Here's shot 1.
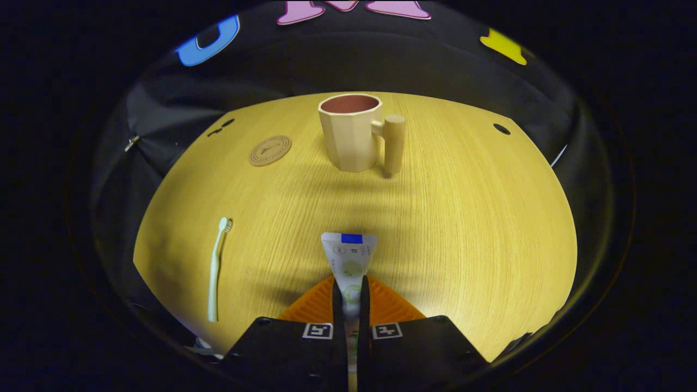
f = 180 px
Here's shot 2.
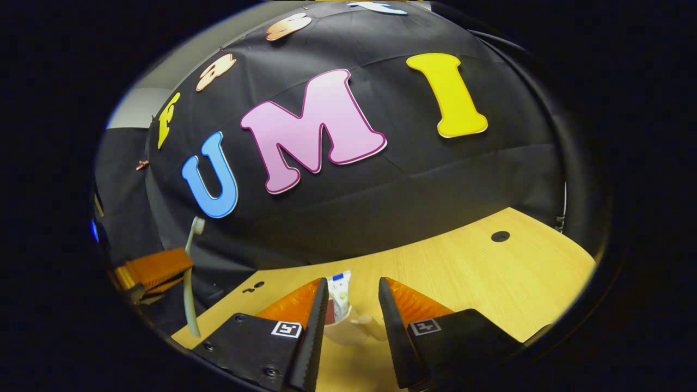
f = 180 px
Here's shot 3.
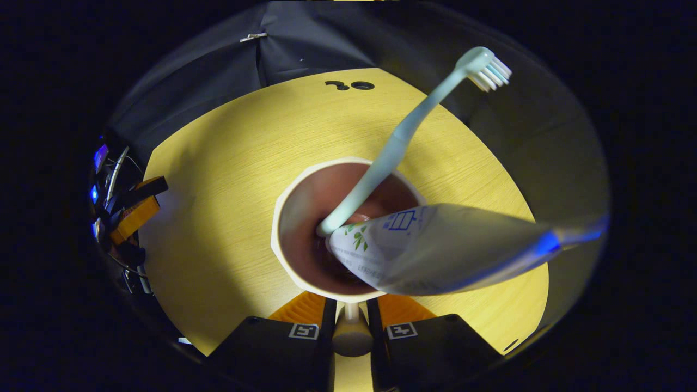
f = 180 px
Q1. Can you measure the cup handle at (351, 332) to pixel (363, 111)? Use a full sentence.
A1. The vector from the cup handle at (351, 332) to pixel (363, 111) has a length of 0.328 metres.

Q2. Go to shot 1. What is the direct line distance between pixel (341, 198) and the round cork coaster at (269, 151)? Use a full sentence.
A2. Going straight from pixel (341, 198) to the round cork coaster at (269, 151) covers 0.193 metres.

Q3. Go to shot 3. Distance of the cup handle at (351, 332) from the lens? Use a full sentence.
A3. The depth of the cup handle at (351, 332) is 0.063 metres.

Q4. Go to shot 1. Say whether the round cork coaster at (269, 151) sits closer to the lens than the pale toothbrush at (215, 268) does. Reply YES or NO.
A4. NO

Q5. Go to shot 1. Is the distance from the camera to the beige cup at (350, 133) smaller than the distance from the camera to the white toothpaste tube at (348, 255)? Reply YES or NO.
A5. NO

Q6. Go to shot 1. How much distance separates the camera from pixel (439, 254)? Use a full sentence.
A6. Seen from the camera, pixel (439, 254) lies at a depth of 0.165 metres.

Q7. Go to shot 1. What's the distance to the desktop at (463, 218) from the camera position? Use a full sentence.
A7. The camera's distance to the desktop at (463, 218) comes out to 0.184 metres.

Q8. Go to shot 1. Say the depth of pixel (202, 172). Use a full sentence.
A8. The range from the camera to pixel (202, 172) is 0.306 metres.

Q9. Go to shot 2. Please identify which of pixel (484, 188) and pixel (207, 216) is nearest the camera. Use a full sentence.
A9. Comparing pixel (484, 188) with pixel (207, 216), the nearer to the camera is pixel (484, 188).

